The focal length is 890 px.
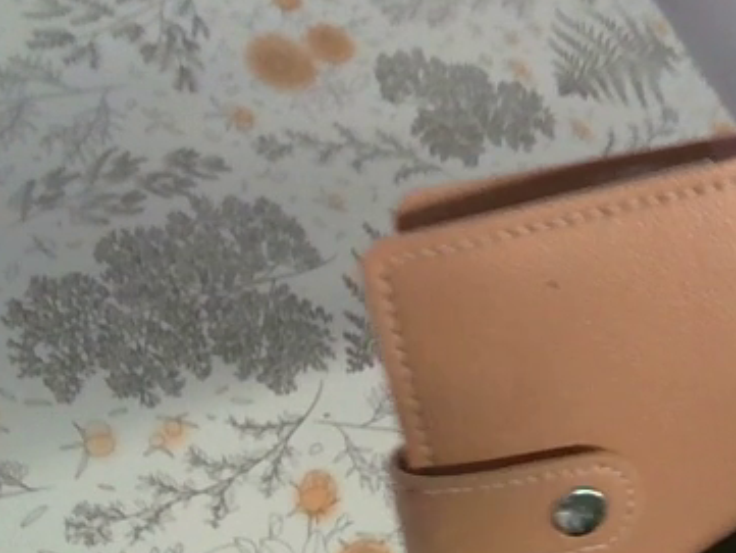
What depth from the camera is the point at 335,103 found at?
51.5 cm

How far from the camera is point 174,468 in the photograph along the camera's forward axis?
1.200ft

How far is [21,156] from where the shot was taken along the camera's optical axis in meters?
0.415

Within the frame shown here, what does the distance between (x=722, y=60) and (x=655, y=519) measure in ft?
2.297

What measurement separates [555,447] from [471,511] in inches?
0.71

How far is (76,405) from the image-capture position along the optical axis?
364mm

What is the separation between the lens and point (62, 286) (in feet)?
1.277

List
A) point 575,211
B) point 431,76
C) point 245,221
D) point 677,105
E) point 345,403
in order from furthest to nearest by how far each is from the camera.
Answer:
point 677,105 > point 431,76 > point 245,221 > point 345,403 > point 575,211

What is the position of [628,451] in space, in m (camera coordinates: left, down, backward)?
(-0.046, 0.031, -0.150)

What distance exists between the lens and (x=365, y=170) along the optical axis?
49.7cm

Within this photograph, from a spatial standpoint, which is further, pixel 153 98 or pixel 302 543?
pixel 153 98

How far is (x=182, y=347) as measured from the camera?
0.396 m

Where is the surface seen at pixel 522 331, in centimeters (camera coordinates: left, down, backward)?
(-2.6, 0.9, -14.3)

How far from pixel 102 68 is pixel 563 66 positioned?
32.2 cm

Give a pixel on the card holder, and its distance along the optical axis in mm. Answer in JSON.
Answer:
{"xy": [602, 437], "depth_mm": 149}

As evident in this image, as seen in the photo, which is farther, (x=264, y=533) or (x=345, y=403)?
(x=345, y=403)

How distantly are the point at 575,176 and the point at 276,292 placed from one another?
29.4cm

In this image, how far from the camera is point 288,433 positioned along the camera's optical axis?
0.394 meters
